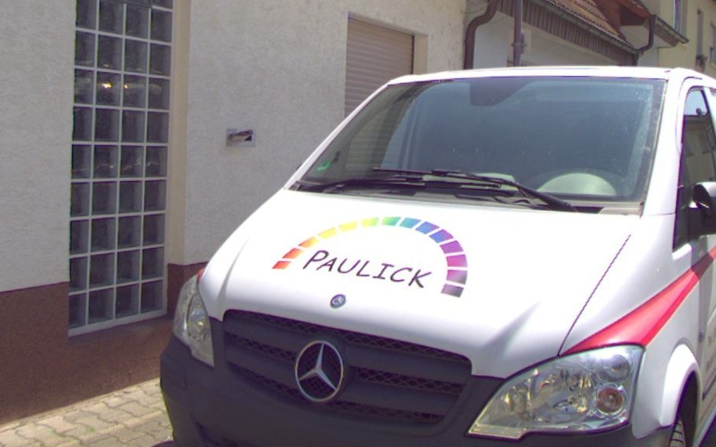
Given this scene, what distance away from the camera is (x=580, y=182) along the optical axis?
3284mm

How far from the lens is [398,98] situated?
4.25m

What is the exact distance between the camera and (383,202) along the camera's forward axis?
3.09m

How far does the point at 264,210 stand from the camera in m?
3.39

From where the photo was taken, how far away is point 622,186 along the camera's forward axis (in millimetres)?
3151

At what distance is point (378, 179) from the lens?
3323 millimetres

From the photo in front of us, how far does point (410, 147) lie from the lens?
4719mm
